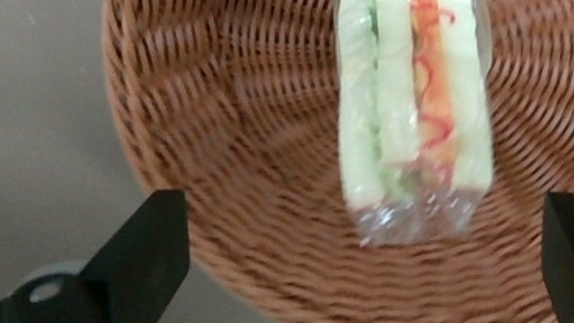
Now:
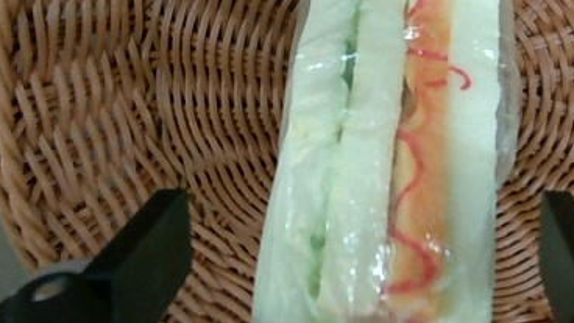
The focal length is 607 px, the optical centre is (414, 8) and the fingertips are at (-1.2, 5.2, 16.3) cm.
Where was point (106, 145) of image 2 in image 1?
[209, 135]
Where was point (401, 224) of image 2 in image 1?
[425, 109]
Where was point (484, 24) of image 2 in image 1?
out of view
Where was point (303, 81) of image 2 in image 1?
[346, 37]
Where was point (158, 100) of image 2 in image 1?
[238, 97]
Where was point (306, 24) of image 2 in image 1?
[340, 2]
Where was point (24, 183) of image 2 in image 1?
[159, 164]
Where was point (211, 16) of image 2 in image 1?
[267, 25]
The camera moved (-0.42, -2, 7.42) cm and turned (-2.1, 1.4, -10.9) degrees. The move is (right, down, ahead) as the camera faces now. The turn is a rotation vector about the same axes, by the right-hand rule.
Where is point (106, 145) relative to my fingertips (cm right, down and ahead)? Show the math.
Same point in image 1: (209, 135)
Lens distortion: small
Corrected for the turn = (209, 135) rotated by (2.1, -1.4, 10.9) degrees = (175, 71)
Disparity in y = 71 - 145 = -74 px
Pixels from centre = 71 - 8 = 63 px
Depth = (focal length × move down - pixels from centre × move ahead) / disparity = (607 × (-2) - 63 × 7.42) / (-74) = (-1214 - 467.46) / (-74) = -1681.46 / (-74) = 22.7 cm
Right of the camera = (x - centre x) × depth / focal length = (106 - 414) × 22.7 / 607 = -11.5 cm
Down from the camera = (y - centre y) × depth / focal length = (145 - 8) × 22.7 / 607 = 5.1 cm
From the fingertips = (right, down, depth) - fingertips = (-11.5, 5.1, 22.7) - (-1.2, 5.2, 16.3) = (-10.3, -0.1, 6.4) cm
Is that point where the fingertips would close? no
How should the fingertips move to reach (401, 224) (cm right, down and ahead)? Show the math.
Same point in image 1: (425, 109)
Lens distortion: small
Corrected for the turn = (425, 109) rotated by (2.1, -1.4, 10.9) degrees = (393, 85)
Disparity in y = 85 - 224 = -139 px
Pixels from centre = 85 - 8 = 77 px
Depth = (focal length × move down - pixels from centre × move ahead) / disparity = (607 × (-2) - 77 × 7.42) / (-139) = (-1214 - 571.34) / (-139) = -1785.34 / (-139) = 12.8 cm
Right of the camera = (x - centre x) × depth / focal length = (401 - 414) × 12.8 / 607 = -0.3 cm
Down from the camera = (y - centre y) × depth / focal length = (224 - 8) × 12.8 / 607 = 4.6 cm
From the fingertips = (right, down, depth) - fingertips = (-0.3, 4.6, 12.8) - (-1.2, 5.2, 16.3) = (0.9, -0.6, -3.5) cm
Is that point where the fingertips would close? maybe
